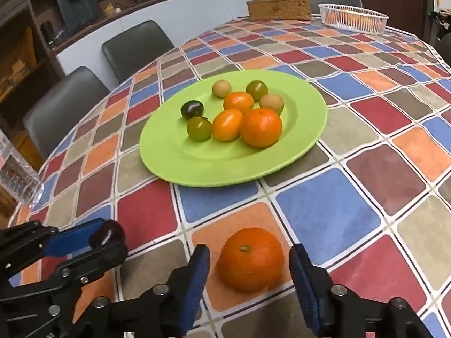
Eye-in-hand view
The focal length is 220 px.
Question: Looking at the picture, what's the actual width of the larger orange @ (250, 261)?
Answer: That'd be about 41 millimetres.

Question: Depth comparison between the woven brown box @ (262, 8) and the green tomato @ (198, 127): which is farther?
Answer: It would be the woven brown box.

